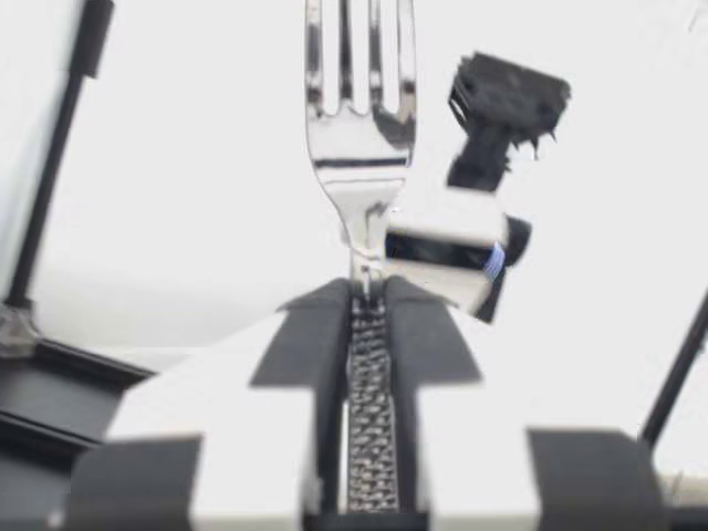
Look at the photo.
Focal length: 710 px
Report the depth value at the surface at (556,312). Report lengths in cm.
The surface at (556,312) sits about 89.9 centimetres away.
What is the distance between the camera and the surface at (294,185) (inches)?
Approximately 34.5 inches.
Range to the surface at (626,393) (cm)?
It's roughly 93.9 centimetres from the lens.
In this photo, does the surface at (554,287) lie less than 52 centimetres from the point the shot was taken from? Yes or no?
No
